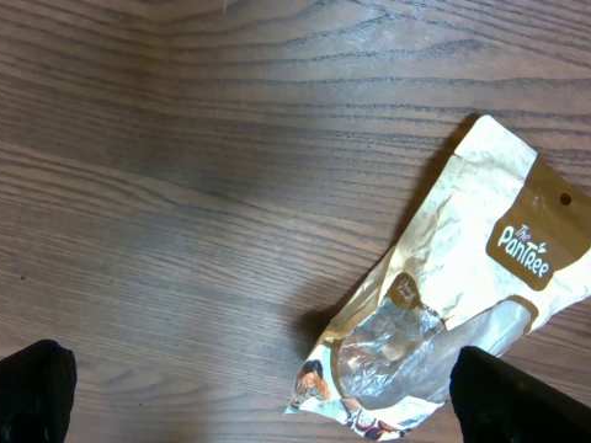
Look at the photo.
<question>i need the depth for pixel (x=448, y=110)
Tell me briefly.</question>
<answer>The z-distance from the camera to pixel (x=448, y=110) is 9.4 inches.</answer>
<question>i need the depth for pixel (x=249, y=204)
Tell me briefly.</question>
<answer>The z-distance from the camera to pixel (x=249, y=204) is 10.0 inches.</answer>
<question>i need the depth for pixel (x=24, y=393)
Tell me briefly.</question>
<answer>The z-distance from the camera to pixel (x=24, y=393) is 2.9 inches.</answer>
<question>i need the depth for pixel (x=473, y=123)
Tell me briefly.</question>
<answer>The z-distance from the camera to pixel (x=473, y=123) is 9.6 inches.</answer>
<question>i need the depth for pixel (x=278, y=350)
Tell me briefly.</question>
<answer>The z-distance from the camera to pixel (x=278, y=350) is 12.0 inches.</answer>
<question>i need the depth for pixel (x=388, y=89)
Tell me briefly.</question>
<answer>The z-distance from the camera to pixel (x=388, y=89) is 9.1 inches.</answer>
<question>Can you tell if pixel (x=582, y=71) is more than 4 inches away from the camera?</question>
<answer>Yes.</answer>
